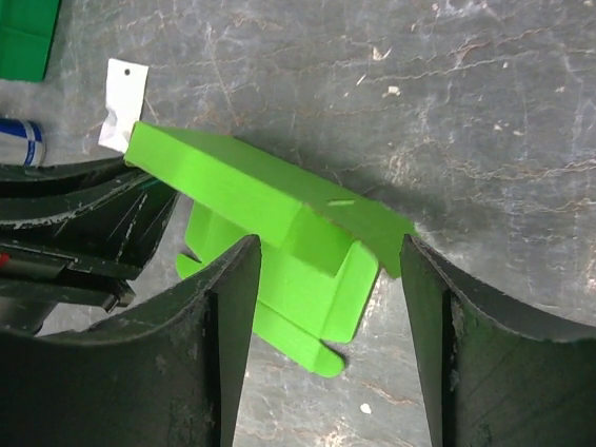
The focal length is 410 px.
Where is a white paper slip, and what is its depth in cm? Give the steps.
Position in the image: (127, 78)
Opposite edges: (115, 149), (129, 62)
Apparent span = √((129 − 115)² + (149 − 62)²) = 88 px
Physical span ≈ 7.8 cm
Depth = focal length × physical span / apparent span = 410 × 7.8 / 88 = 36.3 cm
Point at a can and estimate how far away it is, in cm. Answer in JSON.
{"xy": [22, 141], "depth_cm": 41.1}
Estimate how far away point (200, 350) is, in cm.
8.4
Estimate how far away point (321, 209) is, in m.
0.19
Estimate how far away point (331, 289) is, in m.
0.27
